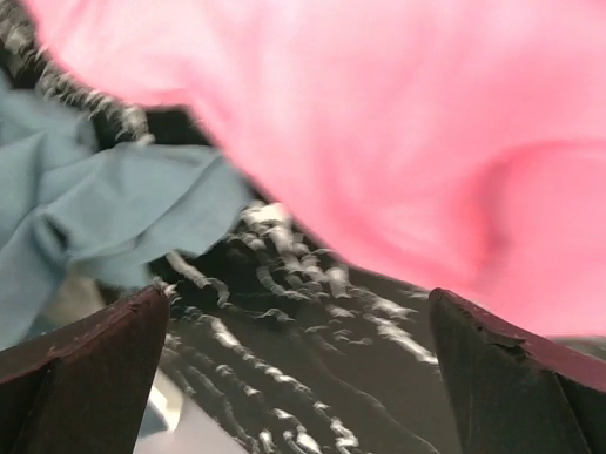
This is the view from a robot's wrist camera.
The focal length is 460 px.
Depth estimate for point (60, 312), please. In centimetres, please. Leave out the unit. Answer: 42.8
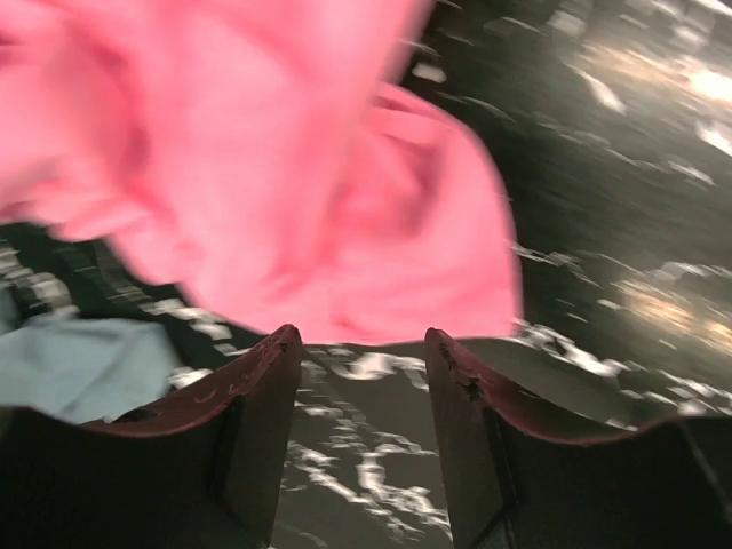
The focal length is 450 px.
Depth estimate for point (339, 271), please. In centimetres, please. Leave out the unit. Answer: 23.3
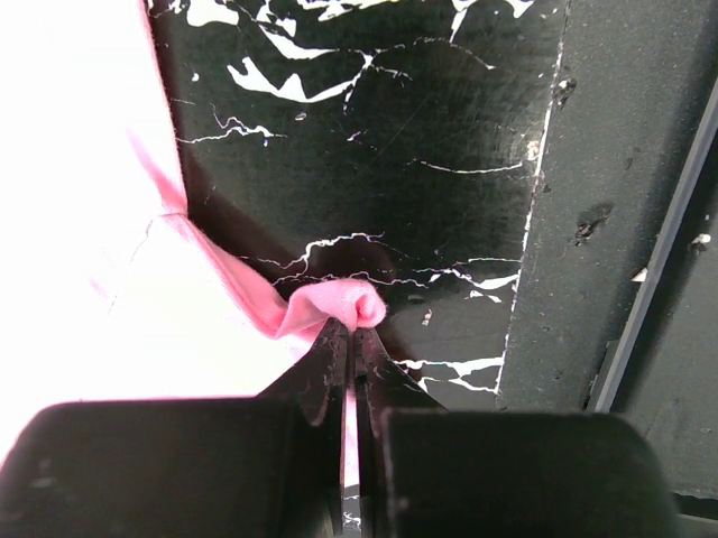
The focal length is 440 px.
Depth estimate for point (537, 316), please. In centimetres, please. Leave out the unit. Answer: 15.2
